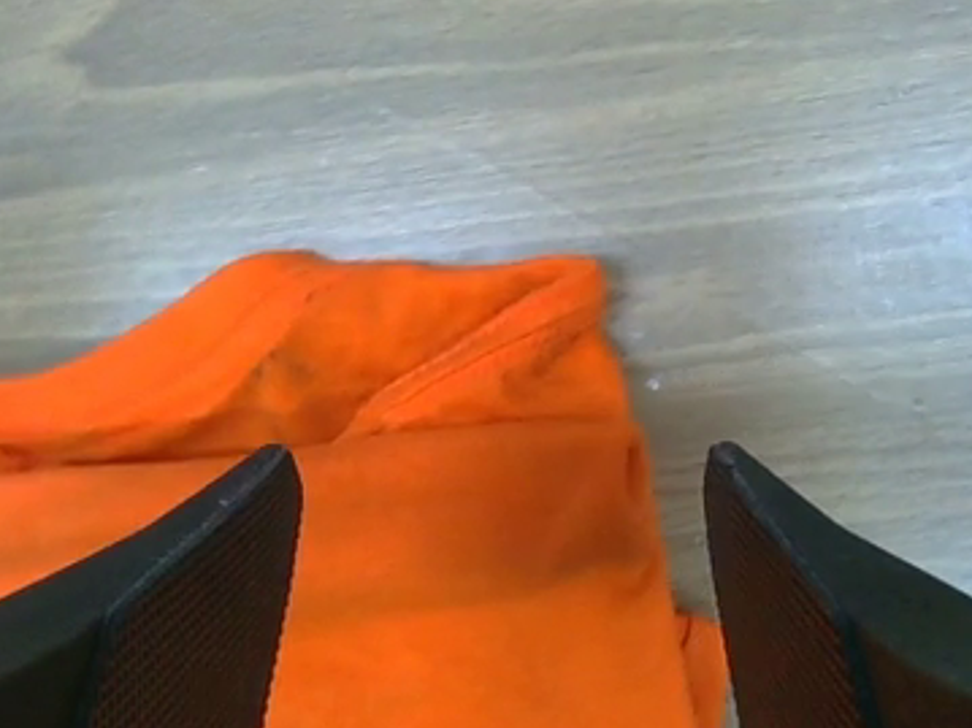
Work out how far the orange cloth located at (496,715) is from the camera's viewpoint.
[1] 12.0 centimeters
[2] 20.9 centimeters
[2] 20.9 centimeters
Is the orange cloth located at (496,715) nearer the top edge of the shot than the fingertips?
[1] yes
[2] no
[2] no
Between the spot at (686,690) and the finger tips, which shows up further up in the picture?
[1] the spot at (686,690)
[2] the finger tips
[2] the finger tips
